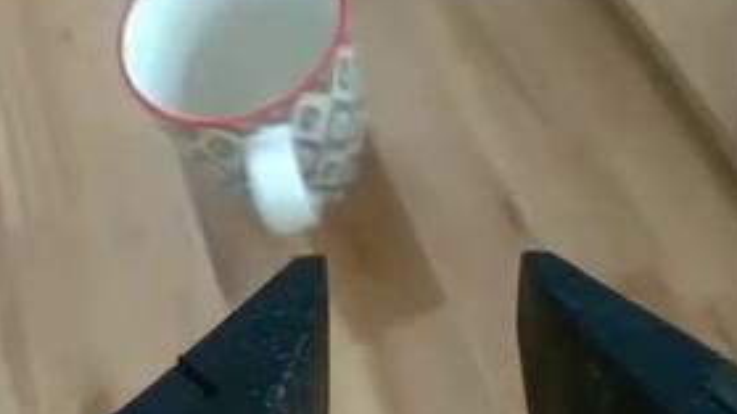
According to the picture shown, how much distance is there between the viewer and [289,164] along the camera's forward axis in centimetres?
28.9

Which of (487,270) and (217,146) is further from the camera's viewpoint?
(487,270)

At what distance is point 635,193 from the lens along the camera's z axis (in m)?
0.365

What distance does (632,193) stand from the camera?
0.365 metres

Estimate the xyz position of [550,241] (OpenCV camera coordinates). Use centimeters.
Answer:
(7.6, 1.4, 36.2)

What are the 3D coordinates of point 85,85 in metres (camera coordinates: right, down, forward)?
(-0.145, -0.063, 0.433)

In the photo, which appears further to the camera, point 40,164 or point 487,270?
point 40,164

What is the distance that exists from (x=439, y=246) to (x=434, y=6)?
0.419 ft

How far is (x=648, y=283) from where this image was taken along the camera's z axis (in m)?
0.349

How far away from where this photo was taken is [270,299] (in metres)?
0.091

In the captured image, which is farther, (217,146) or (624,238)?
(624,238)

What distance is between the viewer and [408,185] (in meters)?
0.382

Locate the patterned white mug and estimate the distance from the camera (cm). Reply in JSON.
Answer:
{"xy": [246, 61], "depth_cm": 35.3}

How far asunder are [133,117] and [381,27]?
13.1 centimetres

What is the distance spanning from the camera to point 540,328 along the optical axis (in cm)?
9.6

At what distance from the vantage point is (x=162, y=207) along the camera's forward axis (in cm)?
39.6

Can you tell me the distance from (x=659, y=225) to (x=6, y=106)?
12.65 inches

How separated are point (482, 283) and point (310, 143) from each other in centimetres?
10.0
